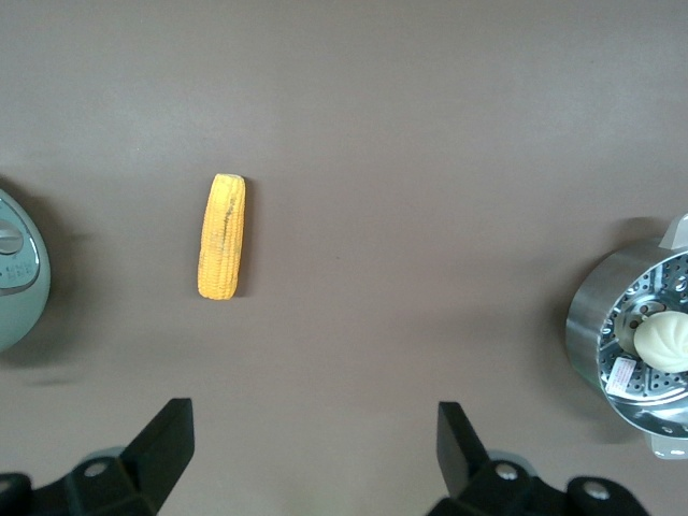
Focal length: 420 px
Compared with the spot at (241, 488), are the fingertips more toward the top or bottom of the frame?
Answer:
top
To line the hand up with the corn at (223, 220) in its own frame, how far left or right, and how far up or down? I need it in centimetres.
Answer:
left 13.1 / up 6.7
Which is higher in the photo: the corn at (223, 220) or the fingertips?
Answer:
the corn at (223, 220)
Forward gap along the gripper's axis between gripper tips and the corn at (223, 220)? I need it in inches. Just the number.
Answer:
13.2
